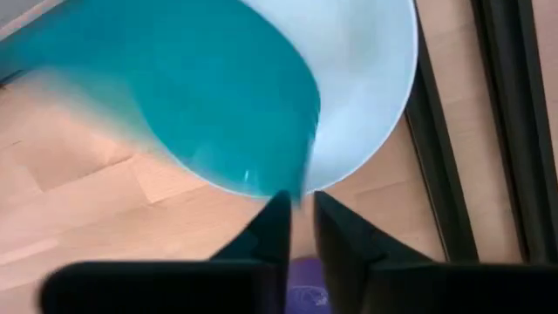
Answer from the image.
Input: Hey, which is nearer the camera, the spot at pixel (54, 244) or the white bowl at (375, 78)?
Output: The white bowl at (375, 78).
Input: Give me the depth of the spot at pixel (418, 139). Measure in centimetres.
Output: It's about 20 centimetres away.
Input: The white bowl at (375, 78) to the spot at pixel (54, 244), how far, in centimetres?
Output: Roughly 35 centimetres.
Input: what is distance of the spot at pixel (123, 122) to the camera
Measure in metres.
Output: Around 0.24 metres.
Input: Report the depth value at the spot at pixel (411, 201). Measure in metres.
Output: About 0.22 metres from the camera.
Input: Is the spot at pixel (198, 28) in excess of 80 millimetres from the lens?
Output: yes
